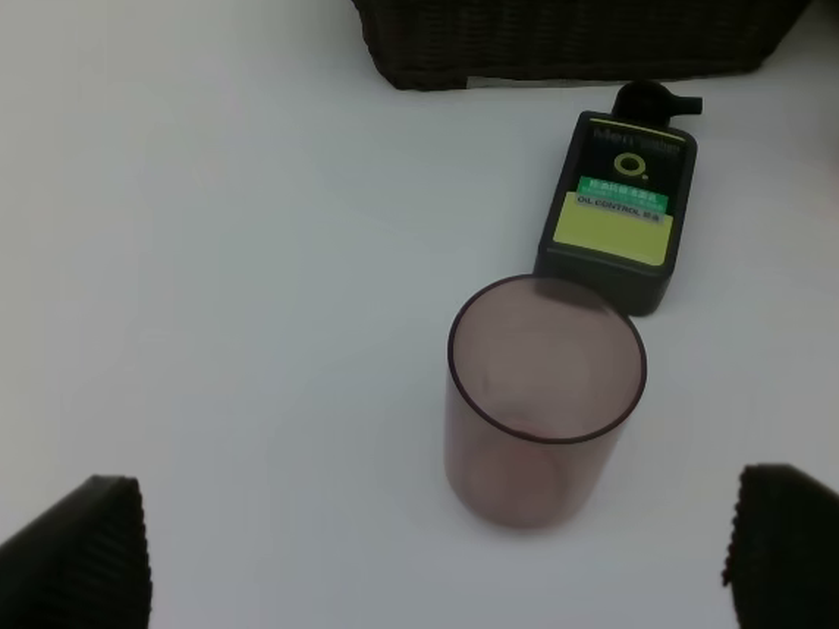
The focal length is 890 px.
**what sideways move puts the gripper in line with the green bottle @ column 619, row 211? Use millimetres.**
Just about 98mm to the right.

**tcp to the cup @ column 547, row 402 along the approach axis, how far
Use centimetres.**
22.8cm in the pointing direction.

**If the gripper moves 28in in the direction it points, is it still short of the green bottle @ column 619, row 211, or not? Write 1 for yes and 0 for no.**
0

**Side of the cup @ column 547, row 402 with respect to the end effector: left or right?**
It's right for the cup @ column 547, row 402.

